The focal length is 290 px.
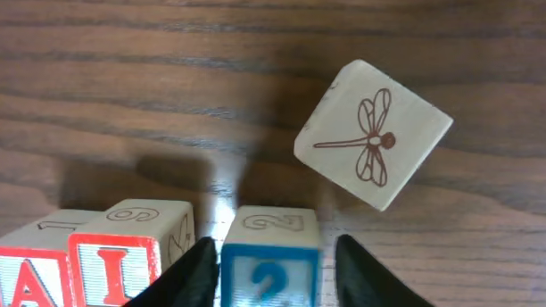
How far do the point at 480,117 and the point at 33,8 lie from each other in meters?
0.164

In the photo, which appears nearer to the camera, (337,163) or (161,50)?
(337,163)

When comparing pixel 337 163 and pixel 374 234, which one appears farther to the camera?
pixel 374 234

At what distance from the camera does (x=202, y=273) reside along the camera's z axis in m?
0.082

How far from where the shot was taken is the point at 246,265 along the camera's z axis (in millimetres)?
81

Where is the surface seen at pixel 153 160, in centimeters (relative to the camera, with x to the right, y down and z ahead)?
(-4.6, 0.3, 11.2)

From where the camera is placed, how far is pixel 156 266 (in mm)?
87

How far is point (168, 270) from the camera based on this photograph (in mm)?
72

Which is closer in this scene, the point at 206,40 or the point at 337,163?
the point at 337,163

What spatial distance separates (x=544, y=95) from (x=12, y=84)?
192 millimetres

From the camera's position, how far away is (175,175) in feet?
0.368

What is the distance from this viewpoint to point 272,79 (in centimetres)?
10.2

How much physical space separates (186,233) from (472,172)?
106 mm

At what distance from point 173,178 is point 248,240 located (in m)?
0.046

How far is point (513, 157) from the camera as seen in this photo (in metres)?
0.101

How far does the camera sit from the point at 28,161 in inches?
4.56

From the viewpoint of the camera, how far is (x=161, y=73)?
0.105m

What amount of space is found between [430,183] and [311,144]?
0.187 feet

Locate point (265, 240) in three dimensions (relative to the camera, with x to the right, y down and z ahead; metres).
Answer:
(-0.002, 0.025, 0.083)

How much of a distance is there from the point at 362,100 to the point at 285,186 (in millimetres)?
48

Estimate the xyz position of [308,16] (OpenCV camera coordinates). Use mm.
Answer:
(12, -46, 97)
